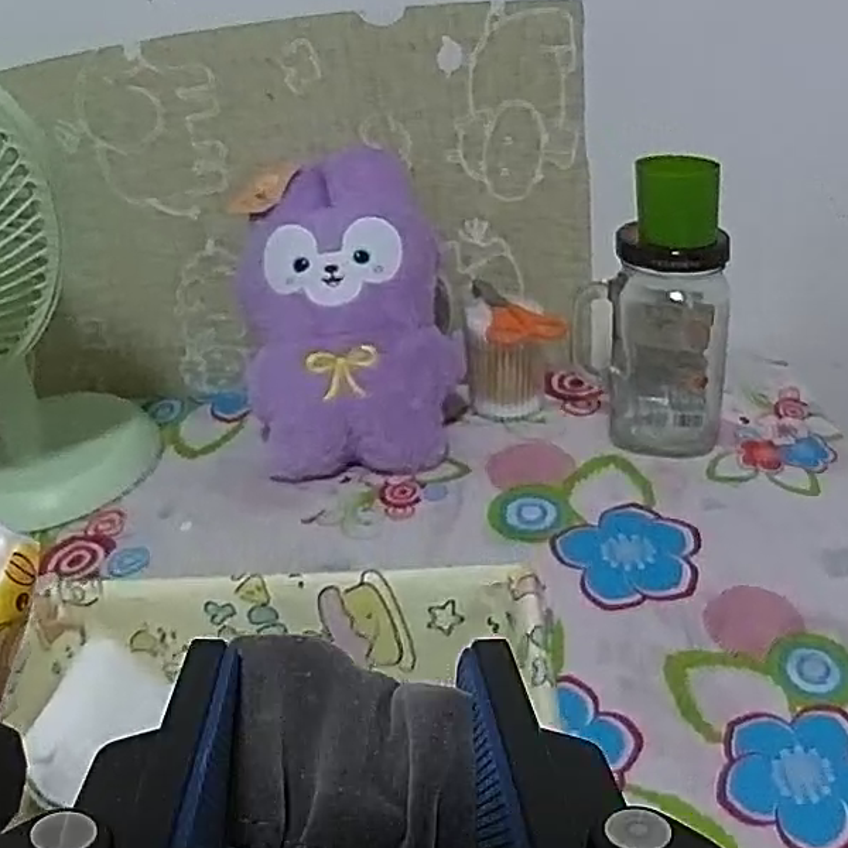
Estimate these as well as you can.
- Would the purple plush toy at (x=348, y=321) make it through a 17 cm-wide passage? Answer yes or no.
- Yes.
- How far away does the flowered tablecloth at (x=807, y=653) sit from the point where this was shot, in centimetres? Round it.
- 37 cm.
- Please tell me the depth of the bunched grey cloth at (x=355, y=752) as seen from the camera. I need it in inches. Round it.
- 4 in.
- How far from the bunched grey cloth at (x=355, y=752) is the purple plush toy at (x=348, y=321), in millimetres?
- 448 mm.
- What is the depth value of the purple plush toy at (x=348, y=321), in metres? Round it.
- 0.54 m.
